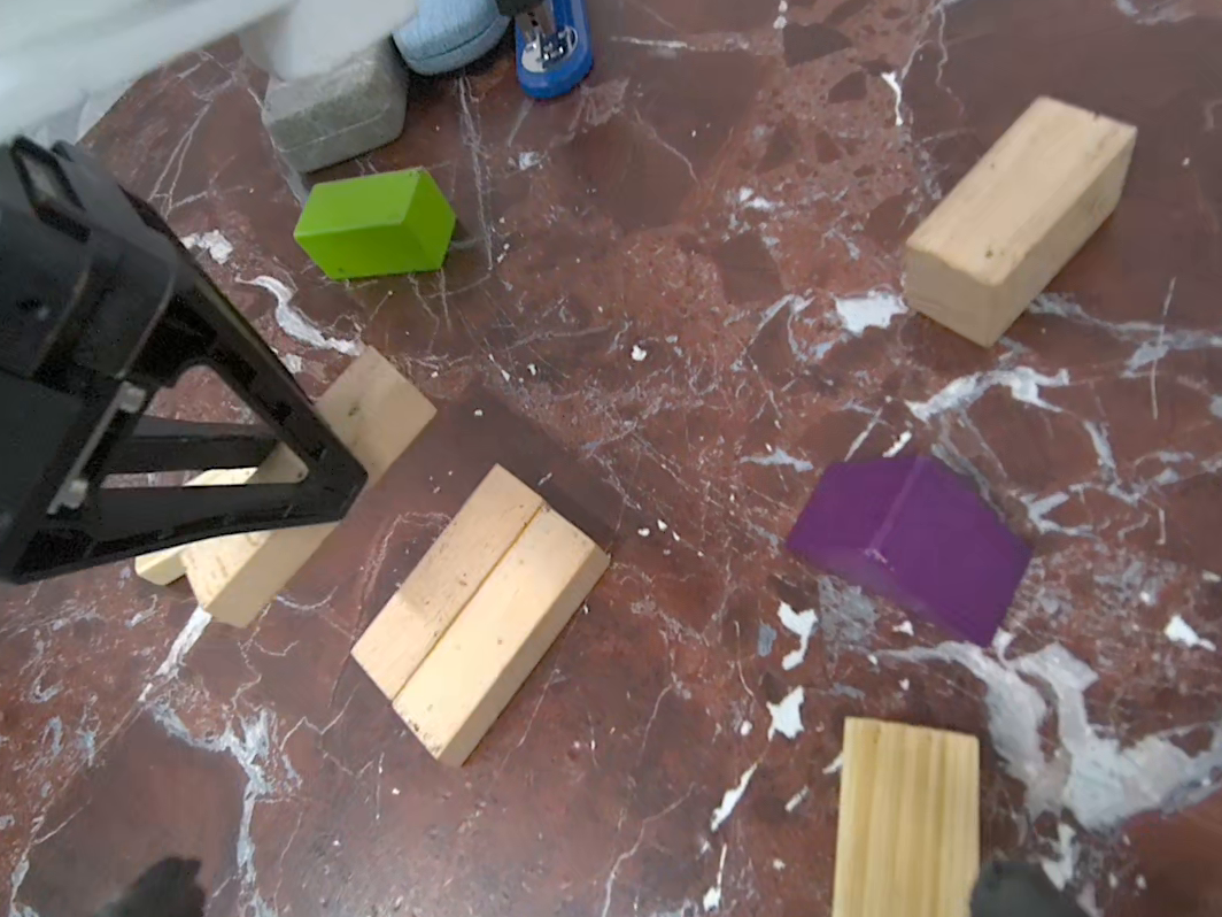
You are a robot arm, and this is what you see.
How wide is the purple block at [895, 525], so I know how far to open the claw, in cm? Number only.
3.4
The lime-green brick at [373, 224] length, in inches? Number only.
2.8
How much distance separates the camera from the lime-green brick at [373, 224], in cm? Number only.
32.5
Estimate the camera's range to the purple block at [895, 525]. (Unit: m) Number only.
0.193
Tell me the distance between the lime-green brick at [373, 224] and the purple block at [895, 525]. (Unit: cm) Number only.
23.6
